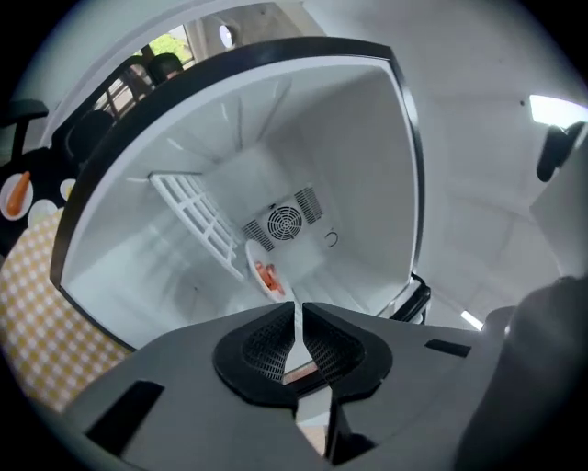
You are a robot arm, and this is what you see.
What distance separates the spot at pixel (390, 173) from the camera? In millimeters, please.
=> 154
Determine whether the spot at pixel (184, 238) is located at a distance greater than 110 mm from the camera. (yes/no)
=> Yes.
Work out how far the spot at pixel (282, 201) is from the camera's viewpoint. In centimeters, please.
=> 29.2
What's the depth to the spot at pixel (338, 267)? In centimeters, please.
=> 36.7
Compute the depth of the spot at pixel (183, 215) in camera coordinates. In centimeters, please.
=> 9.6
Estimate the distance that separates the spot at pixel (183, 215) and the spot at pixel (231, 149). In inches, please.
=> 4.8
